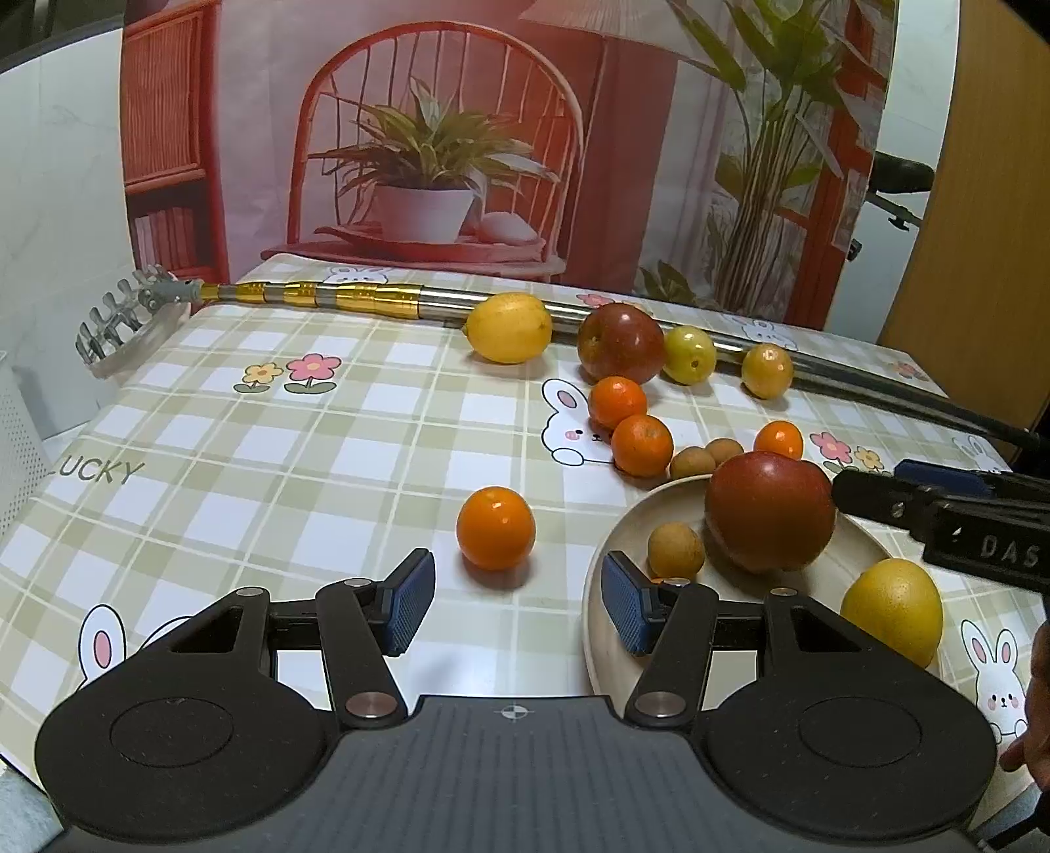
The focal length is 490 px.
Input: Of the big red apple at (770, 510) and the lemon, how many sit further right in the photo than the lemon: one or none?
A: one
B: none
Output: A
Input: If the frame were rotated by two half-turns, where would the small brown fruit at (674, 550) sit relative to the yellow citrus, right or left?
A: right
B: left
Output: B
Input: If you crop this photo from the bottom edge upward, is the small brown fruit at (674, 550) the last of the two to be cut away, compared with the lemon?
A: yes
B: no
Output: B
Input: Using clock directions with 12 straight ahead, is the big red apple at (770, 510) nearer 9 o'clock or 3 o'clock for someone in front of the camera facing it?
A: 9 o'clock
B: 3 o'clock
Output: A
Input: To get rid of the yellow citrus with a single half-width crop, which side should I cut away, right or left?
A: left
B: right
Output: B
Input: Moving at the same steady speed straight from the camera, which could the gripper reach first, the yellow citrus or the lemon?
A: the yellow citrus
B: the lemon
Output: A
